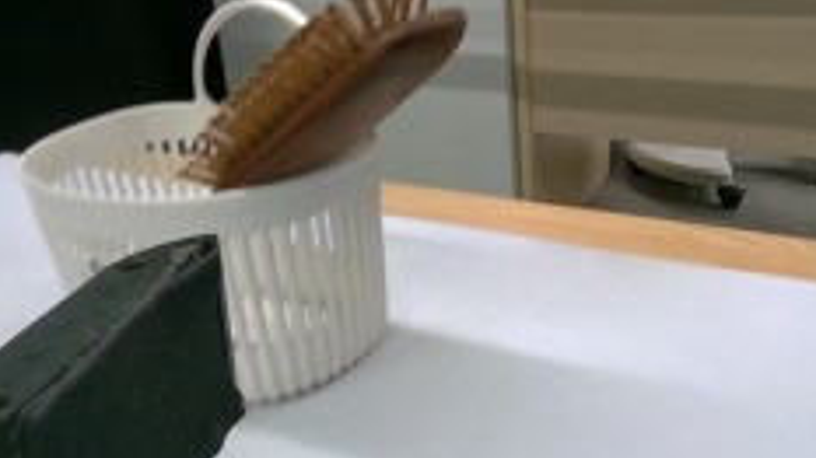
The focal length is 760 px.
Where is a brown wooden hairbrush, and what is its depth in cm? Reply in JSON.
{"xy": [365, 54], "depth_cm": 25.5}
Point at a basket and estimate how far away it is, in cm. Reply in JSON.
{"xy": [295, 225], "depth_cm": 29.8}
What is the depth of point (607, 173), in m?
2.139
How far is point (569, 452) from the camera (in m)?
0.288
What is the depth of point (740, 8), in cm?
133.6
